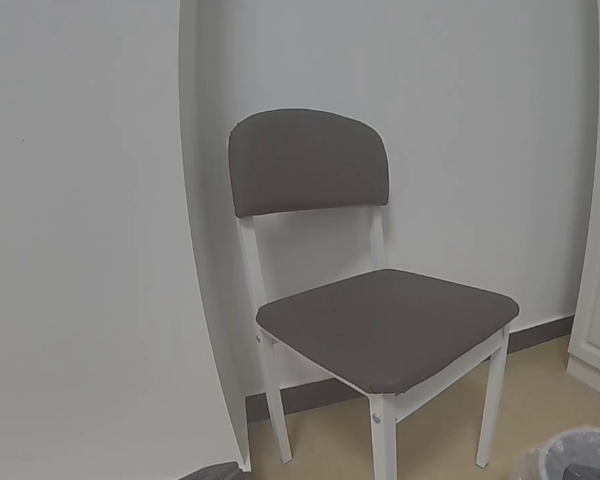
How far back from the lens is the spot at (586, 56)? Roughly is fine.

95 cm

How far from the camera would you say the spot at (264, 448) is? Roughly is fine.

84 cm

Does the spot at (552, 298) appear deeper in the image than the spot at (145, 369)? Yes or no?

Yes

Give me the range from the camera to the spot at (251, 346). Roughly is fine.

93 cm

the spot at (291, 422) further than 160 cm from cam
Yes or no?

No

